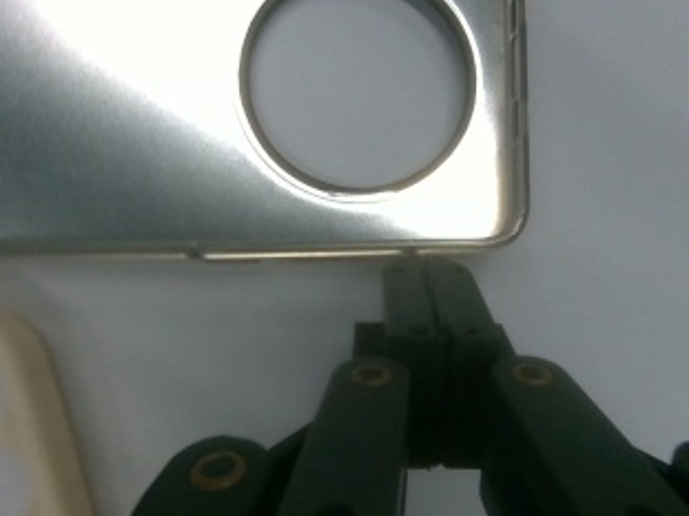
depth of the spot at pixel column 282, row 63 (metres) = 0.11
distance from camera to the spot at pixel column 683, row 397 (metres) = 0.11
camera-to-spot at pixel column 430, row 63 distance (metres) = 0.11
